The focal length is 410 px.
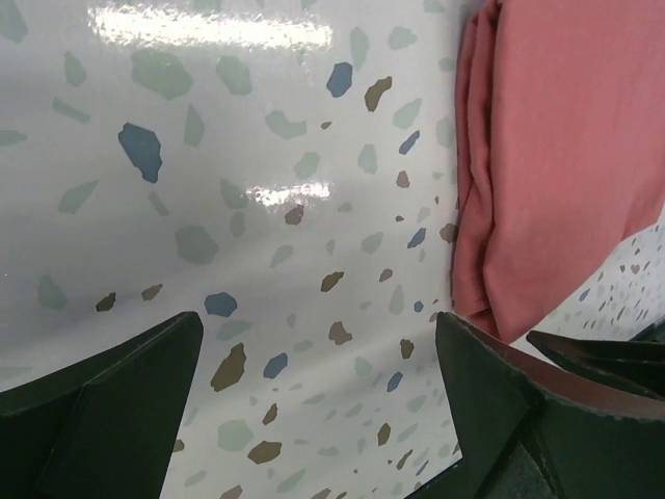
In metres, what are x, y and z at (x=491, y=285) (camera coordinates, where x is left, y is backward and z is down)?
(-0.097, -0.257, 0.021)

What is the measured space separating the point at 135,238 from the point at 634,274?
536 mm

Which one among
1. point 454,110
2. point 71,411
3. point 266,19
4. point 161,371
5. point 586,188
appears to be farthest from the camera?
point 586,188

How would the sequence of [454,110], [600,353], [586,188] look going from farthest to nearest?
[586,188] → [600,353] → [454,110]

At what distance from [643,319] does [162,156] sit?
2.124ft

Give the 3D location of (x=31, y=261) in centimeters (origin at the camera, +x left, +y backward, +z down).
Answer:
(10.6, -13.8, 0.3)

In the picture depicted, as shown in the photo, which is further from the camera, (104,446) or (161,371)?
(161,371)

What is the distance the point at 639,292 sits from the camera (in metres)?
0.508

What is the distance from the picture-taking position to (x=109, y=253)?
0.151 metres

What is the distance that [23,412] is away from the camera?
64 mm

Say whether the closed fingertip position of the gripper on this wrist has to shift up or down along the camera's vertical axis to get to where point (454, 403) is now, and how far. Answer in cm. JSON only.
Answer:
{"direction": "down", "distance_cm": 2.3}

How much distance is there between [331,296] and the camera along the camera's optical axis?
0.220 metres

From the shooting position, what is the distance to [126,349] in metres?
0.103

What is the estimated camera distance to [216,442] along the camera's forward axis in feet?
0.686

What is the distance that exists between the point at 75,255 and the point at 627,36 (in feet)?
1.128

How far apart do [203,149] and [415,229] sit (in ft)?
0.425

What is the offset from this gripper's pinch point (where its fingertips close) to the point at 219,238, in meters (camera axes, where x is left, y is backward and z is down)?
(0.043, -0.025, -0.030)

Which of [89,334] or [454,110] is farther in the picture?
[454,110]

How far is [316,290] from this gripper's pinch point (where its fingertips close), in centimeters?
6.4

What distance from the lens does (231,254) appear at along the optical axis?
17.8 centimetres

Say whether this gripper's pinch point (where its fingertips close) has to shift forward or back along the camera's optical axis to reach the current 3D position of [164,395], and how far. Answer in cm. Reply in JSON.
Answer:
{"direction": "back", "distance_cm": 3.2}

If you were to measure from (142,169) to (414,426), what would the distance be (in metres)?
0.267

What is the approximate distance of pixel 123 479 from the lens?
94mm

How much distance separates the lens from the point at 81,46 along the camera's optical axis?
0.126 meters

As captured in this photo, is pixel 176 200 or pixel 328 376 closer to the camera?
pixel 176 200

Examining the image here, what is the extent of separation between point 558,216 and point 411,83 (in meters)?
0.145

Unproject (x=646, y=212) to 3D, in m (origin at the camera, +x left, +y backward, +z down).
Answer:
(-0.282, -0.368, -0.037)
